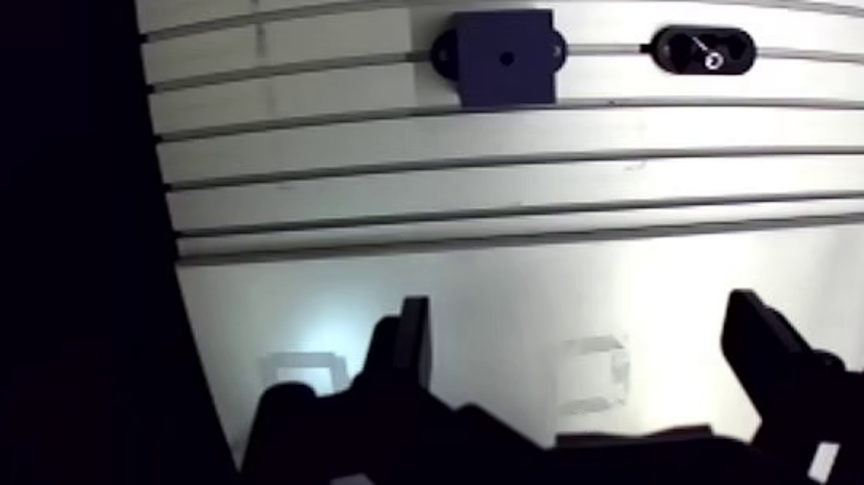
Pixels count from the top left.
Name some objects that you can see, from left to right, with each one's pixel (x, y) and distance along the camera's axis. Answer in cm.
1. black oval metal part: [444, 50], 50.7 cm
2. dark blue square block: [506, 59], 45.9 cm
3. black oval metal part: [680, 50], 51.2 cm

